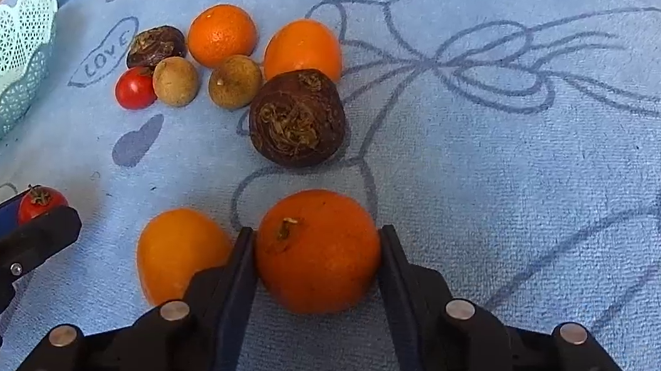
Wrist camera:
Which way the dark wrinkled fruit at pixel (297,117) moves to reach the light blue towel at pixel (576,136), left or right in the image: right.
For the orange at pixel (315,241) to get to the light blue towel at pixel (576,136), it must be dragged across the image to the right.
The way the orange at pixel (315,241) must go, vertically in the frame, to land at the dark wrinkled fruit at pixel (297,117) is up.
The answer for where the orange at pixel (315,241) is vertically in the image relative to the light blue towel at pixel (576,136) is down.
